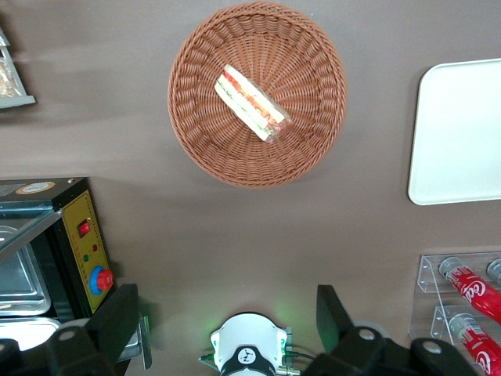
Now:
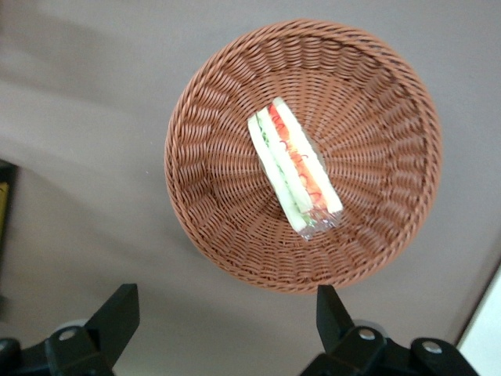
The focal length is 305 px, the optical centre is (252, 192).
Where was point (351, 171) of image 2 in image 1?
[292, 91]
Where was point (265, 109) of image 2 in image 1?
[222, 75]
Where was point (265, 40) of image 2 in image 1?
[203, 33]
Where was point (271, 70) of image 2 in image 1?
[215, 48]
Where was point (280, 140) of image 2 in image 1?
[237, 92]
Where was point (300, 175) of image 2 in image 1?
[255, 108]
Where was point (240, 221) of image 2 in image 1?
[237, 153]
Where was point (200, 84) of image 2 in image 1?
[176, 77]
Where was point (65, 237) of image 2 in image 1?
[135, 210]
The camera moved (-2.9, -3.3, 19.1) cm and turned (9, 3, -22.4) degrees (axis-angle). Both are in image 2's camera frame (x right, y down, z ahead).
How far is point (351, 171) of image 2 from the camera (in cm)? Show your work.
Same point in image 1: (292, 91)
Lens distortion: small
Without the rotation = (292, 91) rotated by (-9, -3, 22.4) degrees = (300, 160)
Disparity in x = 300 - 351 = -51 px
Pixels from centre = 300 - 252 = 48 px
Depth = (focal length * move right - pixels from centre * move ahead) / disparity = (305 * (-2.9) - 48 * 19.1) / (-51) = (-884.5 - 916.8) / (-51) = -1801.3 / (-51) = 35.3 cm
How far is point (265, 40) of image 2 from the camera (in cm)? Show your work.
Same point in image 1: (203, 33)
Lens distortion: small
Without the rotation = (203, 33) rotated by (-9, -3, 22.4) degrees = (242, 79)
Disparity in y = 79 - 40 = 39 px
Pixels from centre = 79 - 192 = -113 px
Depth = (focal length * move down - pixels from centre * move ahead) / disparity = (305 * (-3.3) - (-113) * 19.1) / 39 = (-1006.5 - (-2158.3)) / 39 = 1151.8 / 39 = 29.5 cm
